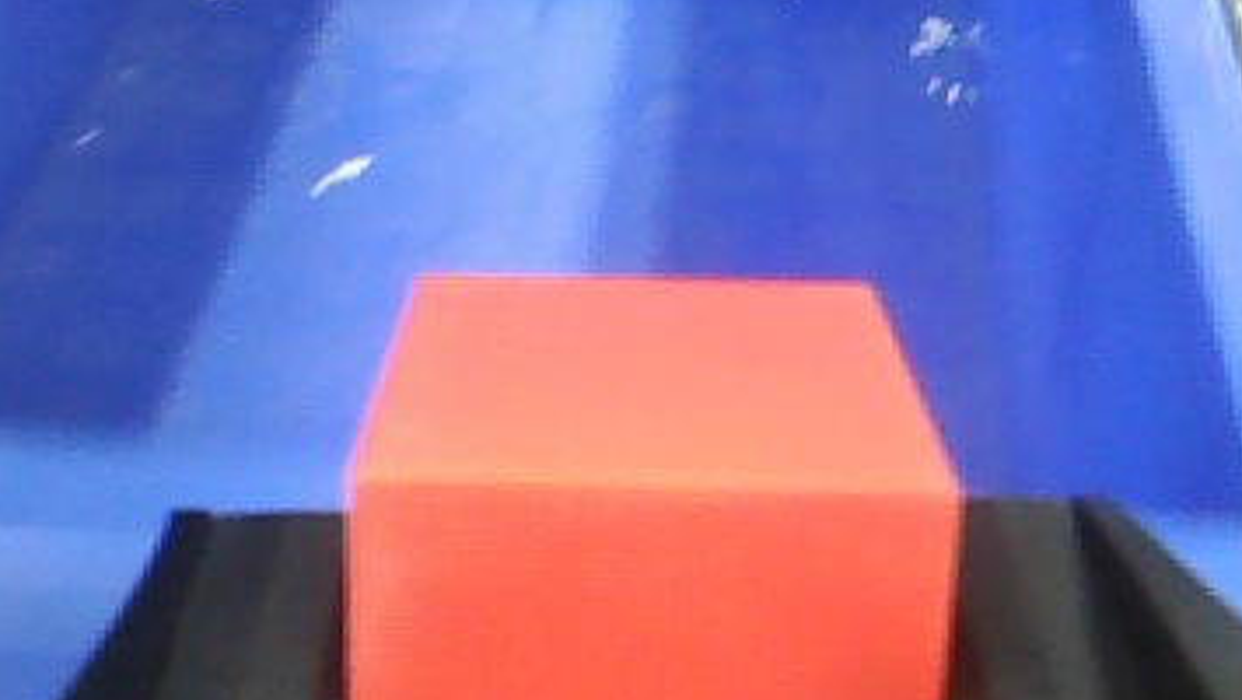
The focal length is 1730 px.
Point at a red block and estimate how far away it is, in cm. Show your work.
Position in the image: (655, 526)
Opposite edges: (350, 631), (944, 639)
Size in the image = sqrt((944 - 350)^2 + (639 - 631)^2) = 594 px
Actual size: about 3.4 cm
Distance = focal length * actual size / size in the image = 1730 * 3.4 / 594 = 9.9 cm
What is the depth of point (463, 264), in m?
0.54
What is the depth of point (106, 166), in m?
0.57
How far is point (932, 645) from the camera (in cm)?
10.1
